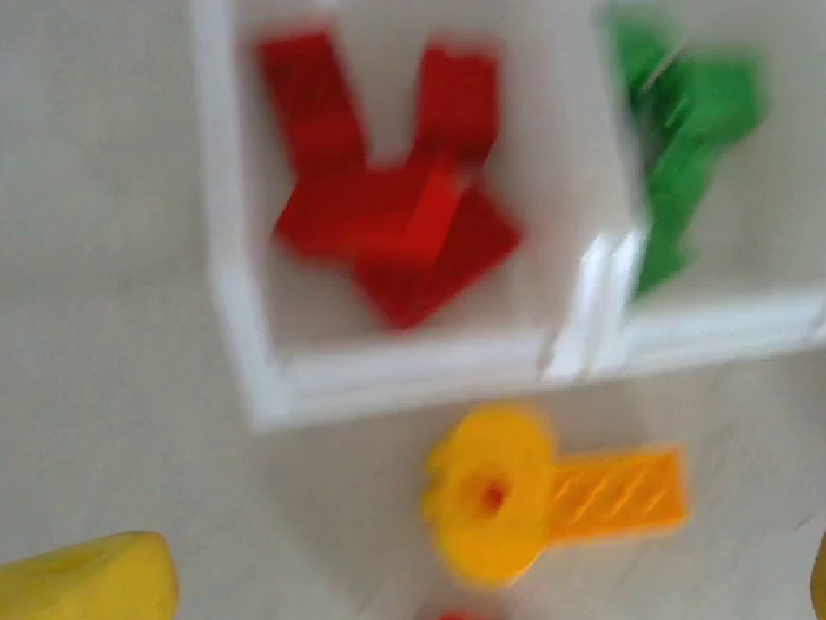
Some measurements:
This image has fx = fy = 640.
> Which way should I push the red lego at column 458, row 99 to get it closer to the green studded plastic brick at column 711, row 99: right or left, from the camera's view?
Right.
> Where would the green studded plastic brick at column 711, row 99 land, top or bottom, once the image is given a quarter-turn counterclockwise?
Top.
